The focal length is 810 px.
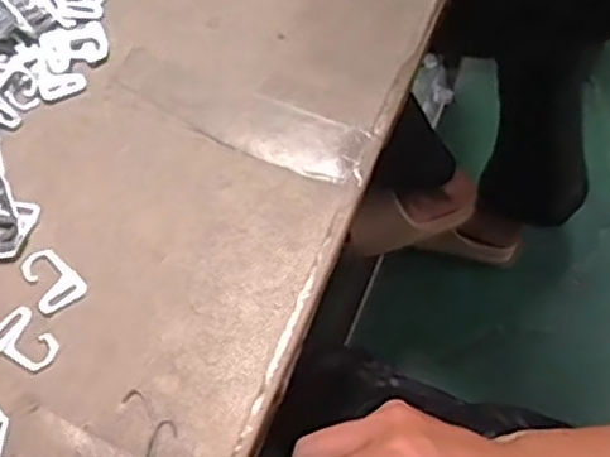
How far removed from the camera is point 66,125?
0.56 meters

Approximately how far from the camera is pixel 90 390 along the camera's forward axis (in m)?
0.49

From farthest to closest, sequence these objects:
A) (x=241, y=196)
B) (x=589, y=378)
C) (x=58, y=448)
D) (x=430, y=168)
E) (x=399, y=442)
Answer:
(x=589, y=378), (x=430, y=168), (x=241, y=196), (x=58, y=448), (x=399, y=442)

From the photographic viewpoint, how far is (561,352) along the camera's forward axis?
4.503 feet

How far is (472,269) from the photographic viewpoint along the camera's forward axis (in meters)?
1.38

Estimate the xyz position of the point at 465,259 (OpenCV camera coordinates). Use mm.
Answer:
(275, 53, 1382)

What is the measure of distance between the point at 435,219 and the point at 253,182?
0.70 meters

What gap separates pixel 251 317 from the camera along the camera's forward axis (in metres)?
0.51

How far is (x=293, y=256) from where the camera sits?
0.52m

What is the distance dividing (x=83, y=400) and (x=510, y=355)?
1027 millimetres

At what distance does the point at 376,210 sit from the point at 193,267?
693 mm

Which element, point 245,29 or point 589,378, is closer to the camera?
point 245,29

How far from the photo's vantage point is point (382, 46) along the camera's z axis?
1.908 feet

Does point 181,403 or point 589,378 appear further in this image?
point 589,378

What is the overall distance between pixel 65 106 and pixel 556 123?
2.381 ft

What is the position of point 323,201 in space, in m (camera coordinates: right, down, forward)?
(0.013, -0.018, 0.536)

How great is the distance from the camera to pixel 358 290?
48.49 inches

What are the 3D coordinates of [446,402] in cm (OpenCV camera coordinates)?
(12.4, 15.3, 70.9)

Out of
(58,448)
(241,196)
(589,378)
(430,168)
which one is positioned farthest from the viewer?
(589,378)

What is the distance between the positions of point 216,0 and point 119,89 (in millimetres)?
100

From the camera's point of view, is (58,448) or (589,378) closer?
(58,448)

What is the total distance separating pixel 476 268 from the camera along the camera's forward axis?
1.38 m
